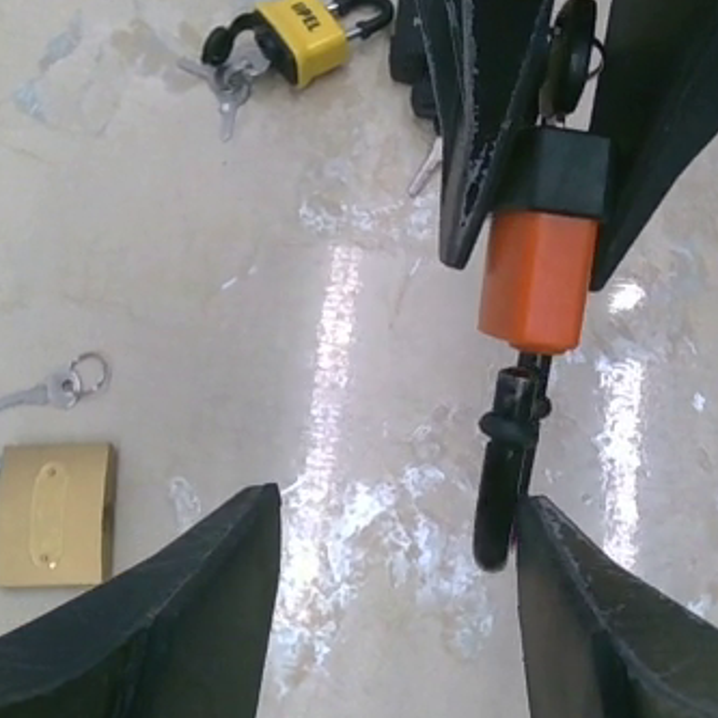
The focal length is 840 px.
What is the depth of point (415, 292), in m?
0.449
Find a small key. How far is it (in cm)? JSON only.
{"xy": [419, 180], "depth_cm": 46.6}
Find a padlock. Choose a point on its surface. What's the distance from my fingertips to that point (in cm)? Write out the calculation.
Where the fingertips would meet: at (394, 510), depth ≈ 14.8 cm
Padlock: at (54, 488), depth ≈ 39.2 cm
Forward = object depth - fingertip depth = 39.2 - 14.8 = 24.4 cm
Right of the fingertips ≈ -17.3 cm
Down from the fingertips ≈ 3.0 cm
Straight-line distance = sqrt(forward^2 + right^2 + down^2) = sqrt(24.4^2 + (-17.3)^2 + 3.0^2) = 30.1 cm
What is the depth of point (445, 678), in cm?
39.5
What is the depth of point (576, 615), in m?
0.090
